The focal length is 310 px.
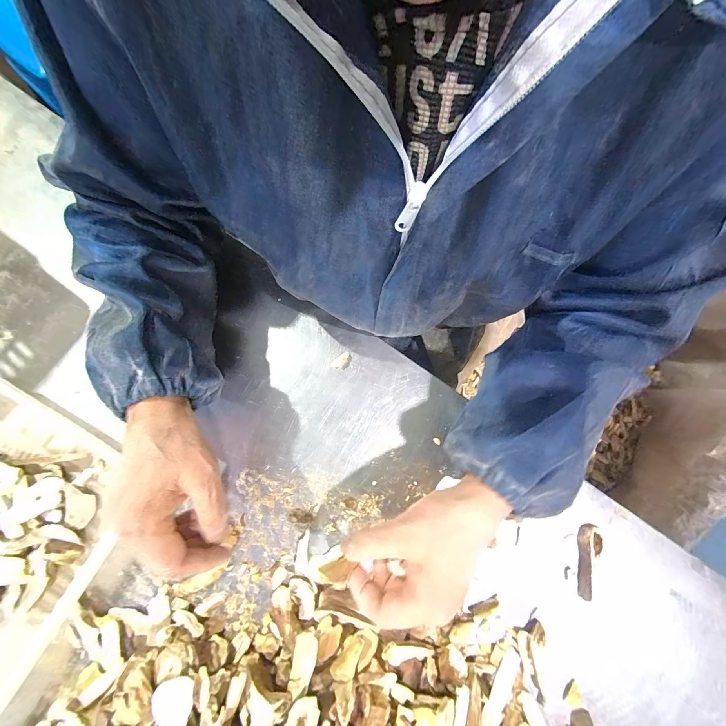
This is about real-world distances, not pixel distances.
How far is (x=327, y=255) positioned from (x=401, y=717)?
35.4 cm

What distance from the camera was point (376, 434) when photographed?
322 millimetres

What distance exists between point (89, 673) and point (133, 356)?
0.924 feet

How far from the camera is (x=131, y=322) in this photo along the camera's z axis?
21.8cm

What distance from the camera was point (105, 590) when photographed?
28.3 centimetres

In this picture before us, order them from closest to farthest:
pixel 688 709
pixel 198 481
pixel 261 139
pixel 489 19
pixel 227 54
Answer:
pixel 489 19
pixel 227 54
pixel 261 139
pixel 198 481
pixel 688 709

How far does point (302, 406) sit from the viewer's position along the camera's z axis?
0.33 metres

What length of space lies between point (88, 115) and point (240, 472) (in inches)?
11.67

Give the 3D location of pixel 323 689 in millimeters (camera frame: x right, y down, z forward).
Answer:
(-31, 261, 244)

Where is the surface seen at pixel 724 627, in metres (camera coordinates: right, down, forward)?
(0.334, 0.244, 0.282)

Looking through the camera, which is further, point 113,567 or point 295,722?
point 113,567

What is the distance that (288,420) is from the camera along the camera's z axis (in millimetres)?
324

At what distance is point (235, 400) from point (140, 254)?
0.15 m

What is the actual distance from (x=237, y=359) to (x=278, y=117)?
0.23 m

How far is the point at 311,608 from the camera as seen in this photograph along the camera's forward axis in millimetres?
268

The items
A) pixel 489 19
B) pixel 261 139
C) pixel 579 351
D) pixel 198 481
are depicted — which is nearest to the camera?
pixel 489 19

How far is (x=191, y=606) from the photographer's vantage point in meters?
0.28

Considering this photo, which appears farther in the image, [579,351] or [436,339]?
[436,339]

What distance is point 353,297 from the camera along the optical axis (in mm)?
277

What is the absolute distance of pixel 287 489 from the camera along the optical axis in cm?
30.6

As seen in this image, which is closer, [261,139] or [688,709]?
[261,139]

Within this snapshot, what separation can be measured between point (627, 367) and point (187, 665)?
407mm

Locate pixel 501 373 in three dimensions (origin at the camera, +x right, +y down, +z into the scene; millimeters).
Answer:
(115, 9, 253)
